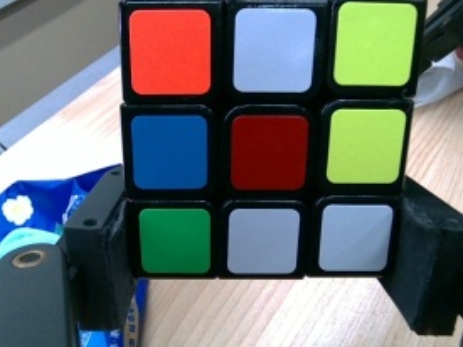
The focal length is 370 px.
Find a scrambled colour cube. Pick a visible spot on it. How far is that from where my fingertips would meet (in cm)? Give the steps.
Where the fingertips would meet: pixel (244, 207), depth ~ 11.4 cm
Scrambled colour cube: pixel (265, 133), depth ~ 7.8 cm
Forward = object depth - fingertip depth = 7.8 - 11.4 = -3.6 cm
Right of the fingertips ~ 0.1 cm
Down from the fingertips ~ -1.8 cm
Straight-line distance = sqrt(forward**2 + right**2 + down**2) = sqrt((-3.6)**2 + 0.1**2 + (-1.8)**2) = 4.0 cm
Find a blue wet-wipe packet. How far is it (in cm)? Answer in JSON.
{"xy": [15, 234], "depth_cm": 24.7}
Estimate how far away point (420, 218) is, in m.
0.075
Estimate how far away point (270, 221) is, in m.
0.082
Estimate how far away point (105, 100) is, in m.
0.449
